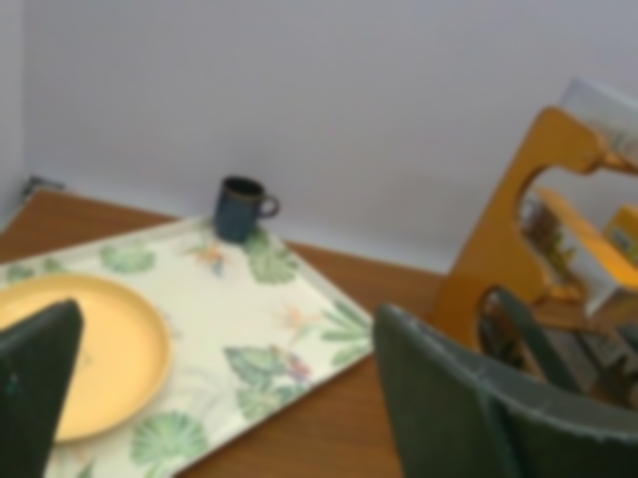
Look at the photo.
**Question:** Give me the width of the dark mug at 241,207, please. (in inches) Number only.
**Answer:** 3.6

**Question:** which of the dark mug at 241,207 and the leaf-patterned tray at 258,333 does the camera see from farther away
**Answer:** dark mug

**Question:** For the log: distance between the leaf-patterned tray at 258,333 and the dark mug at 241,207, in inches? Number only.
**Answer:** 7.4

